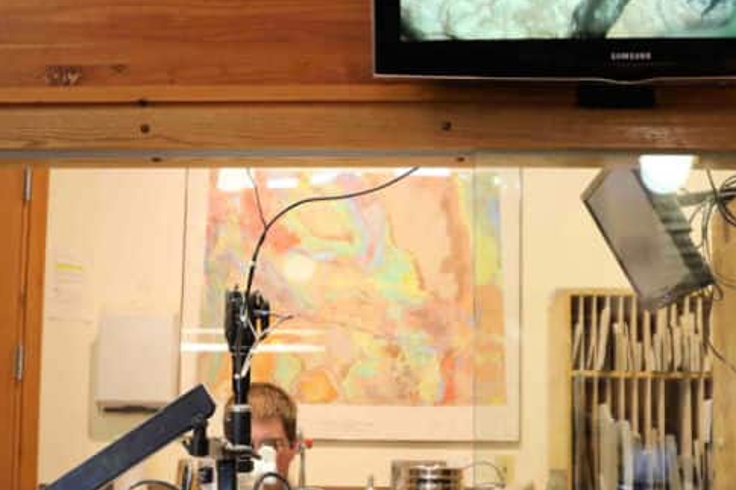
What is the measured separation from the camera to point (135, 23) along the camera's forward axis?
2.45m

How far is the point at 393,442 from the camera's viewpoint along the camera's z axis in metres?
5.88

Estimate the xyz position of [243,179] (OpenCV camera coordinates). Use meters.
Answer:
(-0.60, -0.31, 5.97)

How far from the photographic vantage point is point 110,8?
245 centimetres

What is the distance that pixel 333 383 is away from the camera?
19.5 feet

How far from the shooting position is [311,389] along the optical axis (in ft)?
19.5

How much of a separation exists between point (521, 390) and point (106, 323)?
150 inches

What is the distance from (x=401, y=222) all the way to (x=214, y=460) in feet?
9.69

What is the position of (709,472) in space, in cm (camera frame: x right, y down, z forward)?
(68, 45, 244)

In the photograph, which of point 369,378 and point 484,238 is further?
point 369,378

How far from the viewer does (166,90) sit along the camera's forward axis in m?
2.41

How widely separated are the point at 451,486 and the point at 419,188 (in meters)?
1.35

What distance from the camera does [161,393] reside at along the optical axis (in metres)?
5.93

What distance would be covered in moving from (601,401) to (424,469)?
2.81 metres

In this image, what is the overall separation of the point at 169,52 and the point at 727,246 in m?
1.18

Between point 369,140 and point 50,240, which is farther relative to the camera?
point 50,240

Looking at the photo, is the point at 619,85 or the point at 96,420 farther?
the point at 96,420

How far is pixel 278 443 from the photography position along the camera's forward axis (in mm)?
5203

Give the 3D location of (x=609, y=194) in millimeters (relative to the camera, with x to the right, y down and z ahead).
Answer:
(484, -99, 2475)

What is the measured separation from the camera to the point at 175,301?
240 inches

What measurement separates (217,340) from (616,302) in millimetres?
3608
